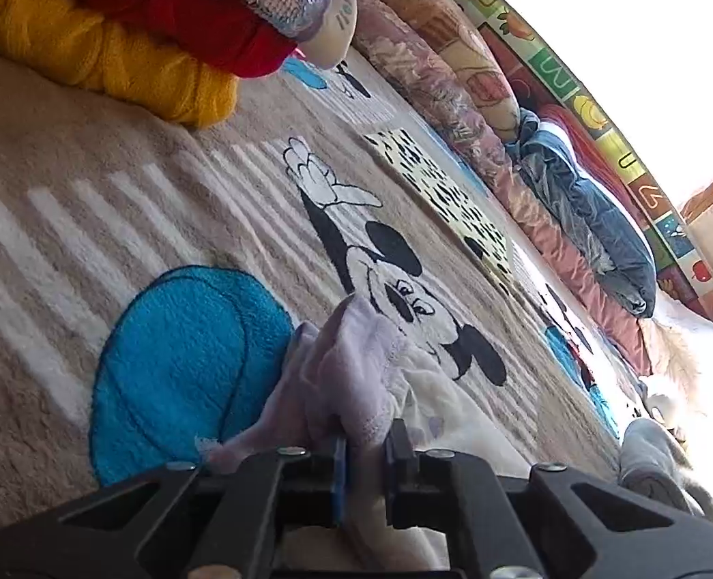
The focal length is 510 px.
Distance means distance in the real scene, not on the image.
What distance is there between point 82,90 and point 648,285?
1278 millimetres

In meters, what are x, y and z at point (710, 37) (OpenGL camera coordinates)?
(1.167, 0.859, -1.233)

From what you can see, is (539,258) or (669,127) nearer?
(539,258)

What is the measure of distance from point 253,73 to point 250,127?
8.0 centimetres

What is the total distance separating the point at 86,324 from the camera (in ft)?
0.46

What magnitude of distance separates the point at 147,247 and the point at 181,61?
11.9 centimetres

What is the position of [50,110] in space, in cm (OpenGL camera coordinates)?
(-13.6, 8.1, -18.7)

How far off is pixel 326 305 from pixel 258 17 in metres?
0.15

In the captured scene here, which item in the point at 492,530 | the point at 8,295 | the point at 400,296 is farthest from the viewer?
the point at 400,296

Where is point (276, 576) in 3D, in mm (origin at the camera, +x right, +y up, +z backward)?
(-11, -38, -60)

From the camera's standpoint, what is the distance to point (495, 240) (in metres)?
0.77

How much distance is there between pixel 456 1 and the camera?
1361mm

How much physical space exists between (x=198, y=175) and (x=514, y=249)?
67.8 centimetres

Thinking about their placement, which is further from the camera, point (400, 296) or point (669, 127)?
point (669, 127)

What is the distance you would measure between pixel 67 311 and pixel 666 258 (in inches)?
69.43

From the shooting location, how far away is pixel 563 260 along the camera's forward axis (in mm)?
1109

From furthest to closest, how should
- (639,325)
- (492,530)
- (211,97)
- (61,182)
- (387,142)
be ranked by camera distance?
(639,325) > (387,142) > (211,97) > (61,182) > (492,530)

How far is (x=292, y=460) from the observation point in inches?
4.01

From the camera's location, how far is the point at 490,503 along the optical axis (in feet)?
0.26

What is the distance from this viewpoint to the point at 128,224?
0.607 feet

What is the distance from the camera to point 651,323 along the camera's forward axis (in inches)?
46.21

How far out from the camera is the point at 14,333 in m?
0.12

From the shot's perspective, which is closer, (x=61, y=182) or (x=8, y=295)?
(x=8, y=295)
